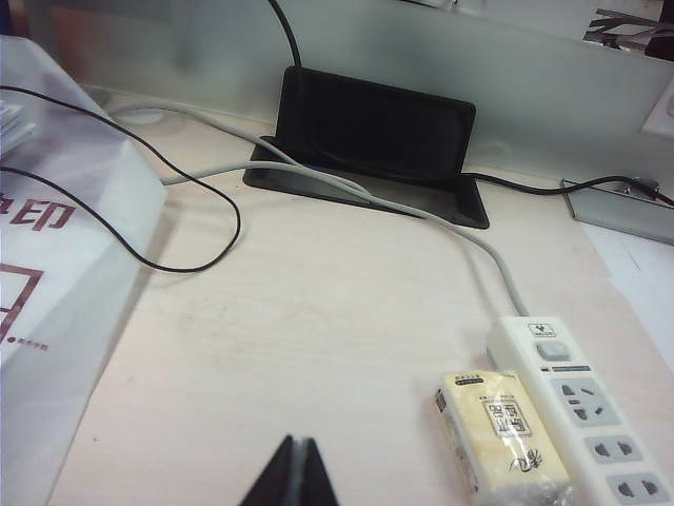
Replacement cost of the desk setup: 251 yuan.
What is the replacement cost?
251 yuan
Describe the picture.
A pale tabletop holds a white power strip, a yellow packet, a black open stand or tray, several cables and a white bag with reddish printing.
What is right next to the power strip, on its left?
A yellow packet with dark printing is next to the power strip.
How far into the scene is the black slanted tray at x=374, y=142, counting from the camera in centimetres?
56.1
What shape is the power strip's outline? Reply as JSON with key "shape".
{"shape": "rectangular"}
